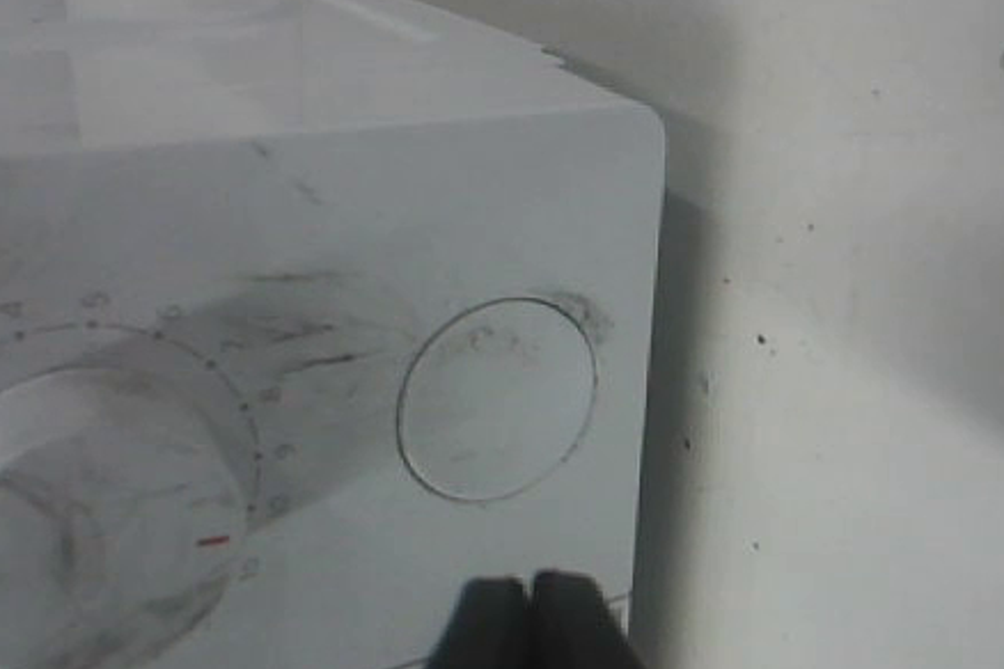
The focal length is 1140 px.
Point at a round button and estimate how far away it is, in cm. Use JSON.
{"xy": [496, 397], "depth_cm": 18.4}
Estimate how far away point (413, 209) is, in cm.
16.5
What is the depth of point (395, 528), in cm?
18.4
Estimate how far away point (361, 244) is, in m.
0.163
